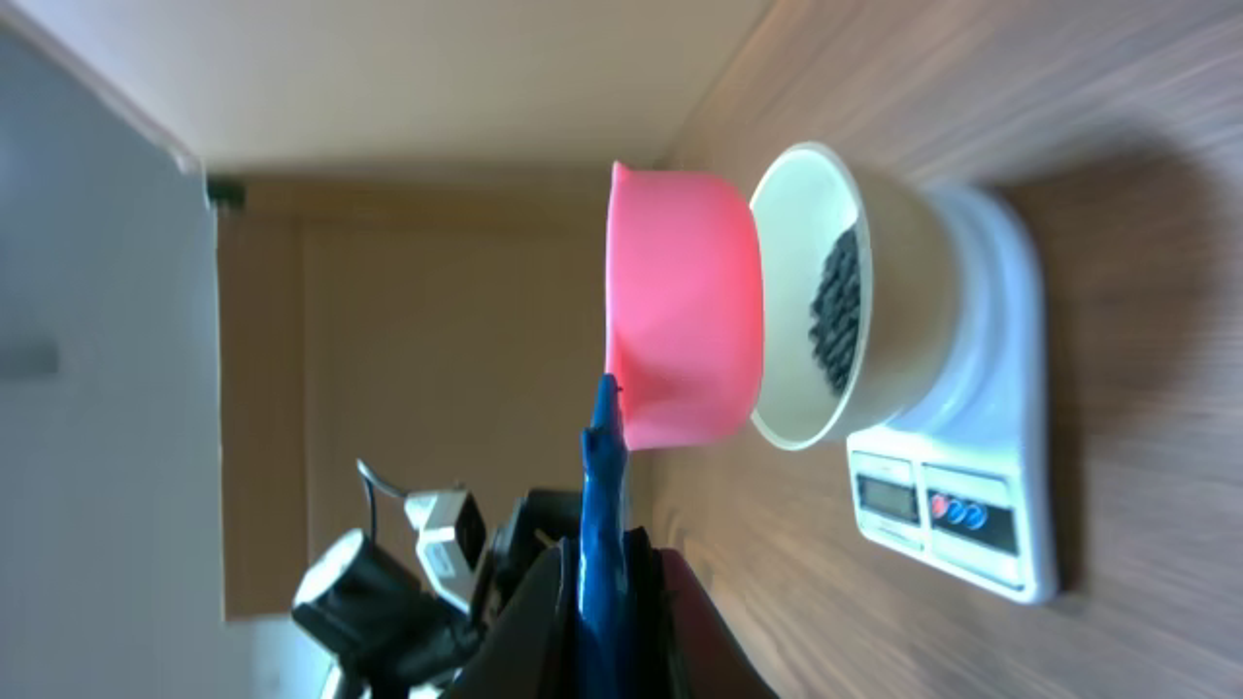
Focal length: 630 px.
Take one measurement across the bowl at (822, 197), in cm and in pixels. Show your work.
Actual span ≈ 12.8 cm
Edge pixels: (853, 165), (856, 429)
Apparent span = √((856 - 853)² + (429 - 165)²) = 264 px
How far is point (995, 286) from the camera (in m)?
0.30
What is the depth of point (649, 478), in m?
1.14
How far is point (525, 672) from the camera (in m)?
0.06
